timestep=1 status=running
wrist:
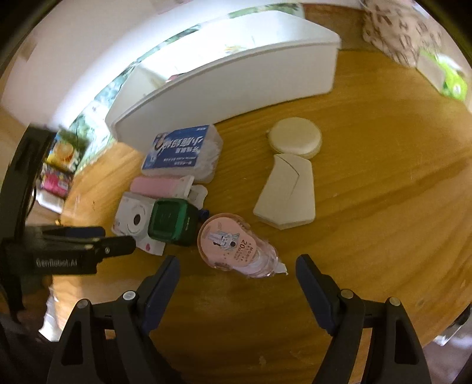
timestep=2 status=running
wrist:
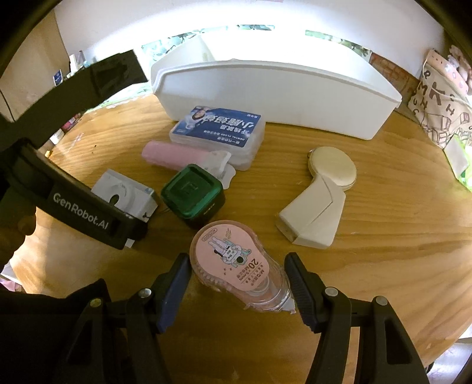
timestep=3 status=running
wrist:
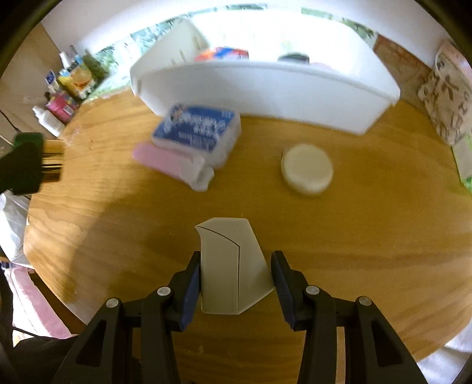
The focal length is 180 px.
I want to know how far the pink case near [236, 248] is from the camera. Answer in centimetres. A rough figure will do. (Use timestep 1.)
I'd say 14 centimetres.
